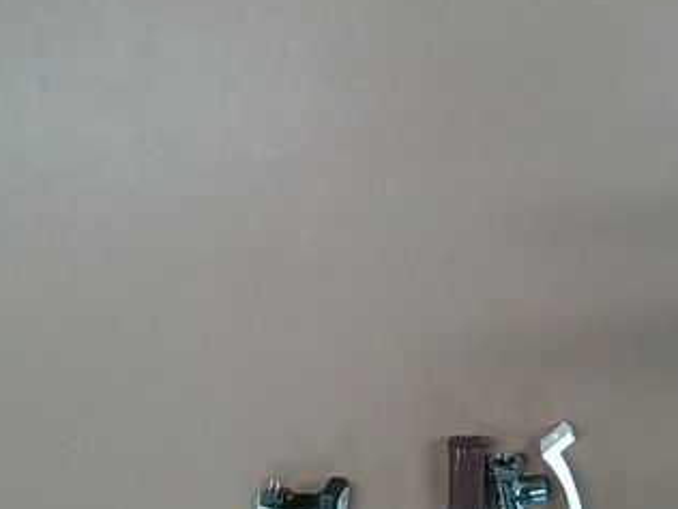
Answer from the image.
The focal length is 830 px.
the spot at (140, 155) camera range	59.1 cm
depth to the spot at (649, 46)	55.2 cm
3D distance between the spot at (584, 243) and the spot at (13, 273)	40.4 cm
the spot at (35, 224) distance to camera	60.3 cm
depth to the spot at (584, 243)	57.4 cm
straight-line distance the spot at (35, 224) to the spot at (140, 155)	9.0 cm
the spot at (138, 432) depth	61.9 cm
